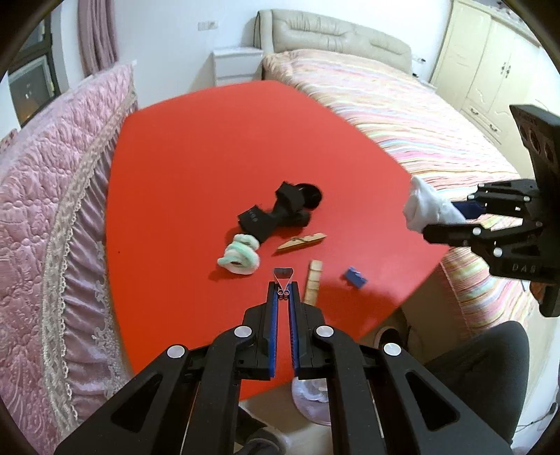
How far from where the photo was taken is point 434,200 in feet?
0.460

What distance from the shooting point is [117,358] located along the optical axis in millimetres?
238

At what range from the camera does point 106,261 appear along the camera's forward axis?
11.89 inches

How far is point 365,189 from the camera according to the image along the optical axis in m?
0.321

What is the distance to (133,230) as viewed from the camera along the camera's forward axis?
0.797 ft

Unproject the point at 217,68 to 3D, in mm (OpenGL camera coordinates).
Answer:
(-467, 1219, -1145)

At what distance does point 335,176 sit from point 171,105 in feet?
1.656

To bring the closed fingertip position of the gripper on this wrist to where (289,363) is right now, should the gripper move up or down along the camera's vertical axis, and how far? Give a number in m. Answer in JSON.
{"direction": "down", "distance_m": 0.085}

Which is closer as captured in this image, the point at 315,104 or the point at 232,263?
the point at 232,263

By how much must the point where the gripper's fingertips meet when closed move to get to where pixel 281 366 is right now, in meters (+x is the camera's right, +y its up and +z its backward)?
(0.000, -0.088, -0.047)

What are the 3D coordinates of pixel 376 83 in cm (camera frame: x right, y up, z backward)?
(61.0, 100.8, -104.3)

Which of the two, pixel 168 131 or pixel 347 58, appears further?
pixel 347 58

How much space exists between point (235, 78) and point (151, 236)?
5.154 feet

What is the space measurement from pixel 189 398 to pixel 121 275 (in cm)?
22.2

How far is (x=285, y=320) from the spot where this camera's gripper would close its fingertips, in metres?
0.089

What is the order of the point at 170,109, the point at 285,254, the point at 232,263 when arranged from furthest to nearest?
1. the point at 170,109
2. the point at 285,254
3. the point at 232,263

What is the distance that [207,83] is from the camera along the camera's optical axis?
4.826ft

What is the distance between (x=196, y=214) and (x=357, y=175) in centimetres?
26.2

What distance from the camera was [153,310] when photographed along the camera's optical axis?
0.628 feet

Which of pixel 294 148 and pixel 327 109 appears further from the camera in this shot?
pixel 327 109

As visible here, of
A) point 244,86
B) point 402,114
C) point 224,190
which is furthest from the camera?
point 402,114

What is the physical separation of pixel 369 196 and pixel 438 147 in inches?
23.65

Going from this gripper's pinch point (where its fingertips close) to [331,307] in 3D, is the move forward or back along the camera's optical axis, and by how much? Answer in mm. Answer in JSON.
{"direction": "forward", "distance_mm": 85}

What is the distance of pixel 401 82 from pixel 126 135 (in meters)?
1.862

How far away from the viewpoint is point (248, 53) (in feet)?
3.616

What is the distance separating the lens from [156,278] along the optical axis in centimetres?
21.2

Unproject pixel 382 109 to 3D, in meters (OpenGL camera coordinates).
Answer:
(0.415, 0.535, -0.716)
